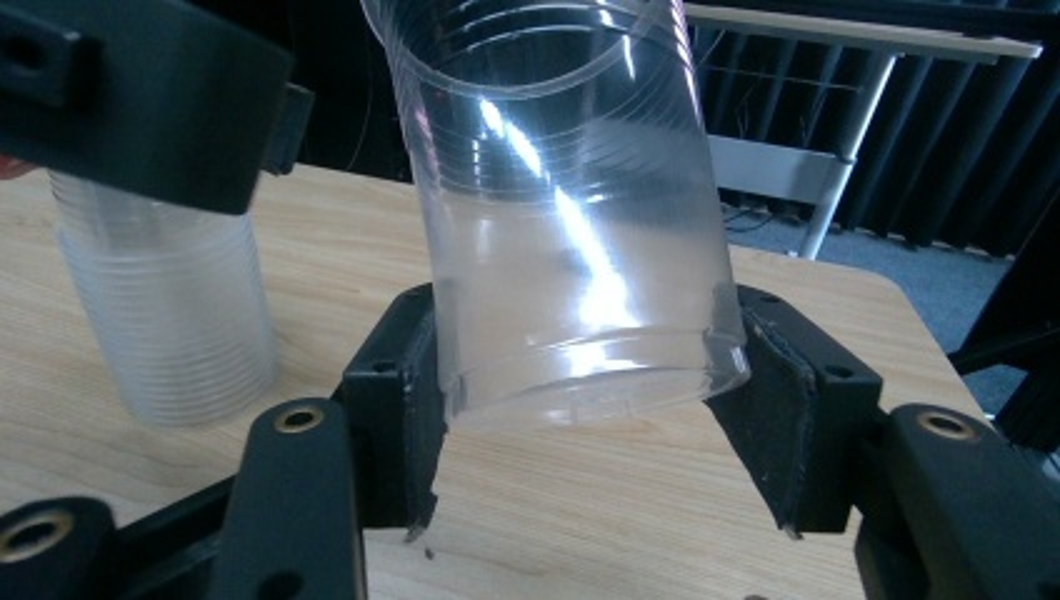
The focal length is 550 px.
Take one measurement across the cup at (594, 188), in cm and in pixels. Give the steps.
Physical span ~ 4.4 cm
Edge pixels: (425, 221), (710, 167)
Span in pixels = sqrt((710 - 425)**2 + (221 - 167)**2) = 290 px
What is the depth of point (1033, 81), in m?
1.728
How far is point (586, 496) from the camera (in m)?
0.244
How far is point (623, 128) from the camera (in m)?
0.075
